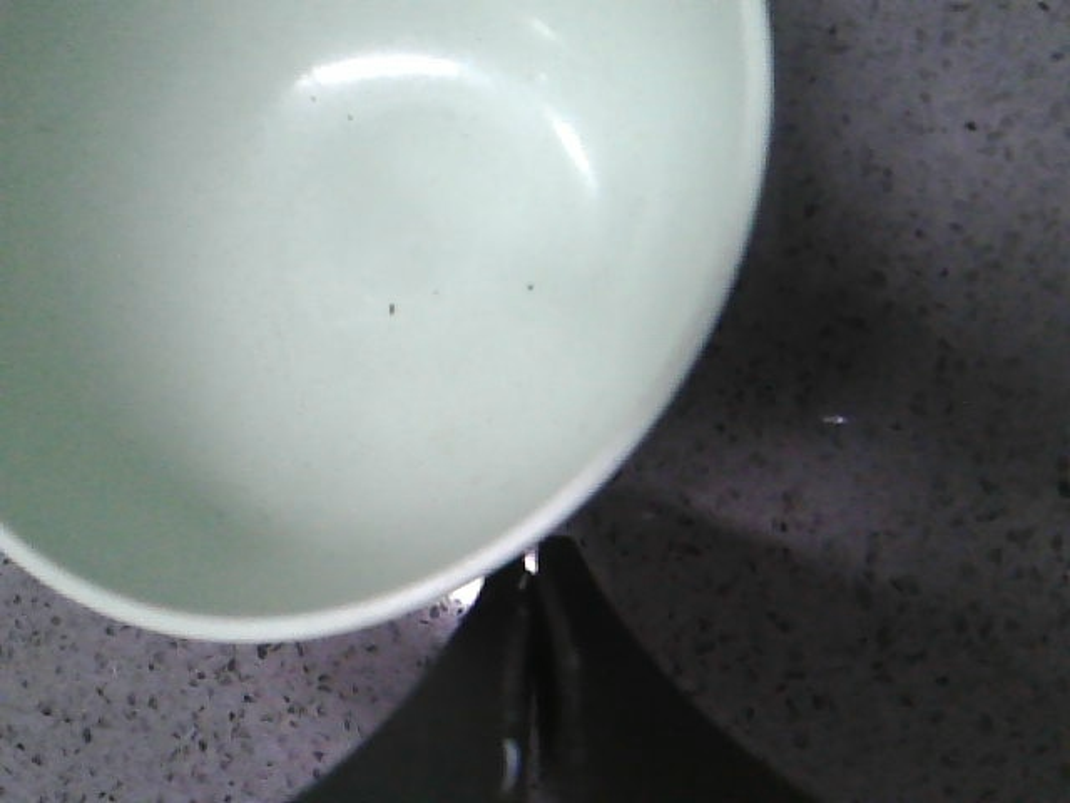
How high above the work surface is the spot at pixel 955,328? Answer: Around 0 millimeters
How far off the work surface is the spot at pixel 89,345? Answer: Around 31 millimeters
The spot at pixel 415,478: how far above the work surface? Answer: Around 19 millimeters
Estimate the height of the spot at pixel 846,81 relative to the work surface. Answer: Around 0 millimeters
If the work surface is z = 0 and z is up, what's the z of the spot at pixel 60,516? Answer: Around 50 millimeters
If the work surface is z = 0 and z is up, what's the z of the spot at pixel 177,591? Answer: Around 51 millimeters
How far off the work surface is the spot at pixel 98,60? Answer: Around 35 millimeters
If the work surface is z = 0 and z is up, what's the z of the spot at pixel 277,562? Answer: Around 38 millimeters
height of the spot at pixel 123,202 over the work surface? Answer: Around 25 millimeters
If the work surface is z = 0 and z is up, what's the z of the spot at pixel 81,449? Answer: Around 40 millimeters
